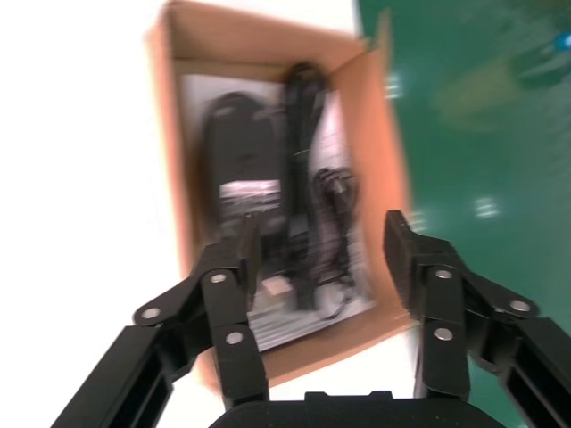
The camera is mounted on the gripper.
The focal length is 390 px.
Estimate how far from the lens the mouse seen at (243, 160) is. 29.9 centimeters
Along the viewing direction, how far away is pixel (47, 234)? 25.6 centimeters
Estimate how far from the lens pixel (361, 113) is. 38.2 centimeters
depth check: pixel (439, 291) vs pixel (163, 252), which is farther pixel (163, 252)
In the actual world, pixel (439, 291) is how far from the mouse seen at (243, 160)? 21.5 centimeters
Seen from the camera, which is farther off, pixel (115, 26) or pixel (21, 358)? pixel (115, 26)
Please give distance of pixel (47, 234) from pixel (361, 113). 28.5 centimeters
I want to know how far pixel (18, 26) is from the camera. 26.7 centimeters
